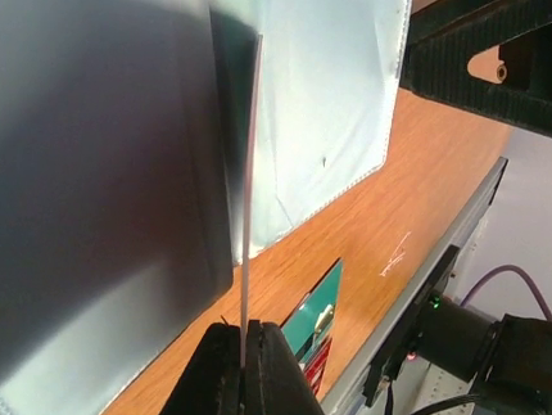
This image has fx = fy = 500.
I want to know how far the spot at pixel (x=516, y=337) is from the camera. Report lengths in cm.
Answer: Approximately 45.9 centimeters.
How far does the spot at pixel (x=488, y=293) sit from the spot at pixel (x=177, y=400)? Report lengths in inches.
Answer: 33.5 inches or so.
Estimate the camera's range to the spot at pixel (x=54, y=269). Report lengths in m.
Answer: That's 0.081 meters.
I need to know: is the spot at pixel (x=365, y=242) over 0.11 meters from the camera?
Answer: yes
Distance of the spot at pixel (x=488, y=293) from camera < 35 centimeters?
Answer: no
